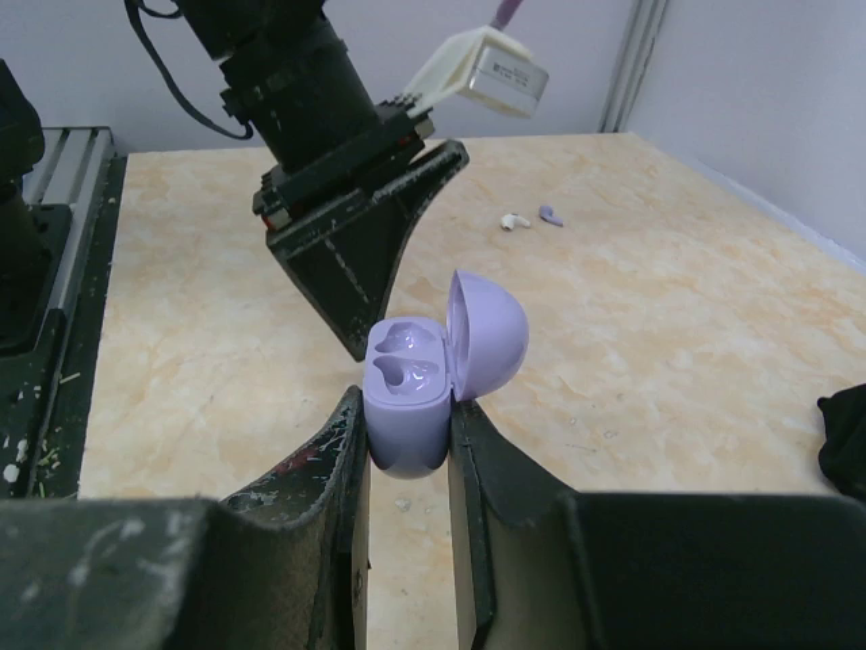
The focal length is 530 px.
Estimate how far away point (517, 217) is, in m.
0.541
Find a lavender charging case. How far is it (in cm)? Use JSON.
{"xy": [420, 362], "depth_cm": 12.5}
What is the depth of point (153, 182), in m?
0.547
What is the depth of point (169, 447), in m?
0.305
